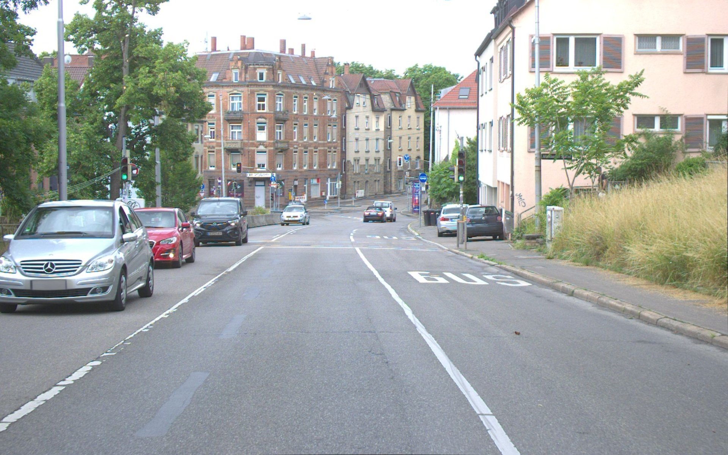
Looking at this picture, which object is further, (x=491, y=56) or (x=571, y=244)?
(x=491, y=56)

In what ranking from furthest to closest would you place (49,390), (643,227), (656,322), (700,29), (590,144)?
(700,29), (590,144), (643,227), (656,322), (49,390)

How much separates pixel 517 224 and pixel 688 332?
31.6 metres

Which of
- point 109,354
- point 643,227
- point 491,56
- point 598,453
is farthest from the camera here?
point 491,56

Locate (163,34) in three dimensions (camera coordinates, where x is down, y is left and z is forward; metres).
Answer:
(-9.11, 9.65, 63.35)

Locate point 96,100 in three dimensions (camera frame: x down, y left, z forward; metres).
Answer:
(-5.80, 12.64, 61.87)

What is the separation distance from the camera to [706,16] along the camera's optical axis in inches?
1882

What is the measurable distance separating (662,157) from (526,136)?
16.5 feet

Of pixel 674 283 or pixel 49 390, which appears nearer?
pixel 49 390

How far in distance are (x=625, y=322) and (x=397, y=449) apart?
10056 mm

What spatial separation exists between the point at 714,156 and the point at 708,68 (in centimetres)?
729

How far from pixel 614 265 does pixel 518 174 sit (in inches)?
921

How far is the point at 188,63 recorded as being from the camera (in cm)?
6222

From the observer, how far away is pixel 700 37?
47.8 m

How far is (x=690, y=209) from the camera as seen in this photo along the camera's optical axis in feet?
79.0

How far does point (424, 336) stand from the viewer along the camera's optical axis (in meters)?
14.8

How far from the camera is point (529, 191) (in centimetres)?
4853

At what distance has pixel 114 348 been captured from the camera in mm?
13696

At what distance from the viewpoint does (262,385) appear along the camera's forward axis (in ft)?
35.6

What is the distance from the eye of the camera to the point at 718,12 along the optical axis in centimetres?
4775

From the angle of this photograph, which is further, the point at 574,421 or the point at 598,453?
the point at 574,421

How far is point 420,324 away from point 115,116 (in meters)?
46.8

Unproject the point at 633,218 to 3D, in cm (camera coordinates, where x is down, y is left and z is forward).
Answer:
(-9, -572, 2739)
